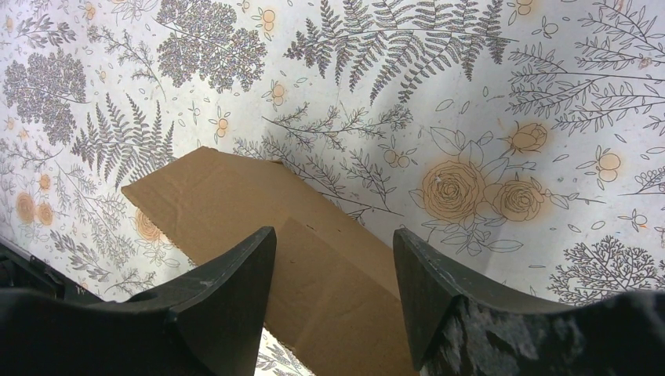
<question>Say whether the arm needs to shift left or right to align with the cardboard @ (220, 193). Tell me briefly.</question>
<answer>In this image, the cardboard @ (220, 193) sits on the gripper's left.</answer>
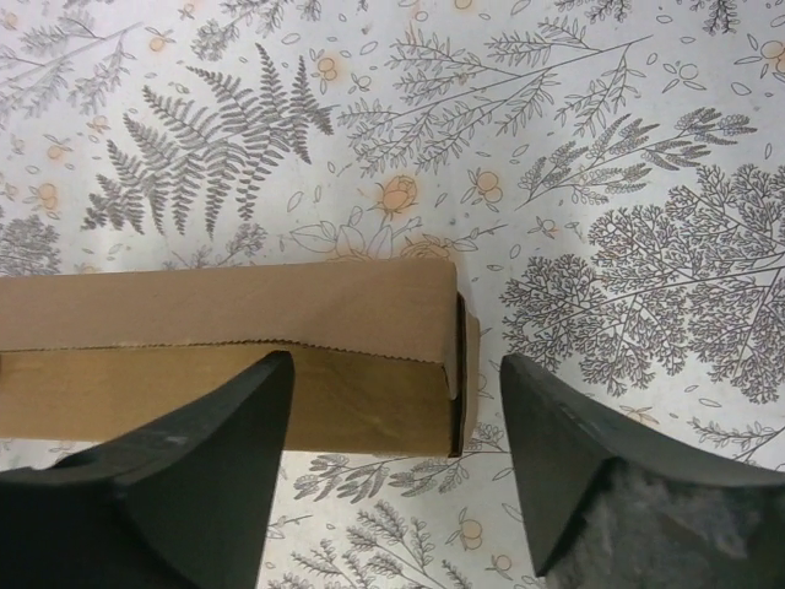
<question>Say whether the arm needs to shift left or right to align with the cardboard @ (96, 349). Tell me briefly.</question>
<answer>In this image, the cardboard @ (96, 349) sits on the gripper's left.</answer>
